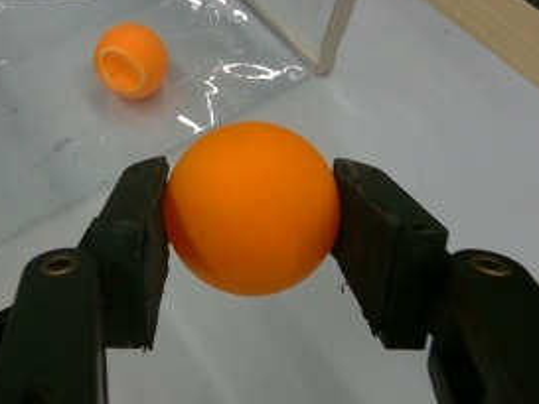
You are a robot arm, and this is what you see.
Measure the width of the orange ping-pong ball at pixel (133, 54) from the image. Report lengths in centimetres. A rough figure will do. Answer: 4 cm.
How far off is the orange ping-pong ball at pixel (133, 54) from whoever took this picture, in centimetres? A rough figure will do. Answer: 21 cm.
